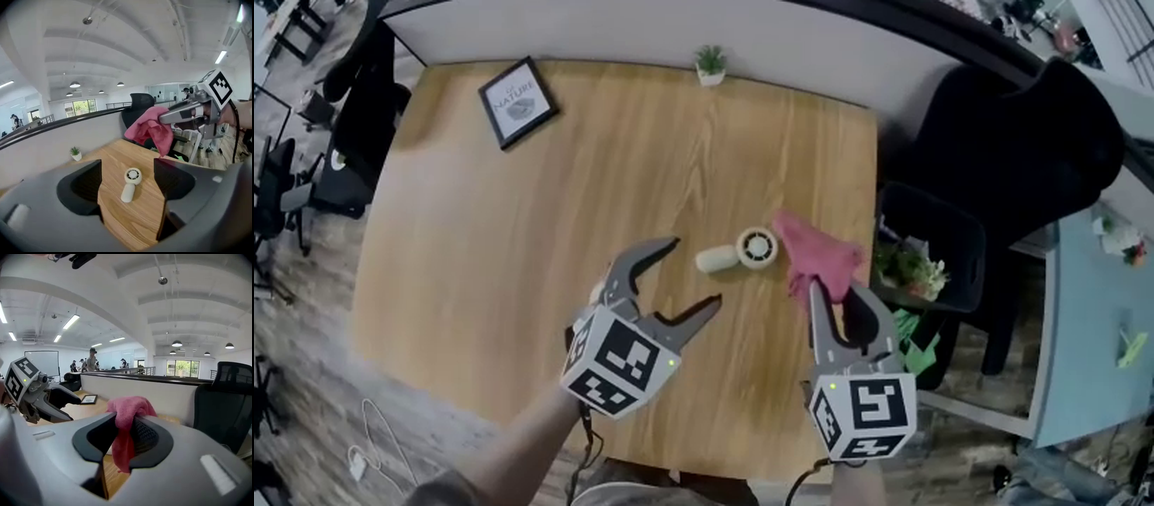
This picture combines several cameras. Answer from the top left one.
> What's the camera depth reading for the small cream handheld fan located at (129, 184) (m)? Tell me briefly.
0.247 m or so.
> What is the range offset of the spot at pixel (137, 173) behind the pink cloth located at (151, 129) (m)? Tell me briefly.
0.098 m behind.
> What distance separates the small cream handheld fan located at (129, 184) from the pink cloth located at (151, 129) (m)? Answer in a sentence.
They're about 0.234 m apart.
> Range to the spot at pixel (112, 123) (m)? Tell me briefly.
Around 0.646 m.
> Tell me the distance between the spot at pixel (105, 126) and the spot at pixel (103, 60). Answer in m. Tell me briefly.
About 5.070 m apart.
> I want to know how far the spot at pixel (146, 78) is from the camera. Answer in m. Answer in a sentence.
Its depth is about 4.740 m.
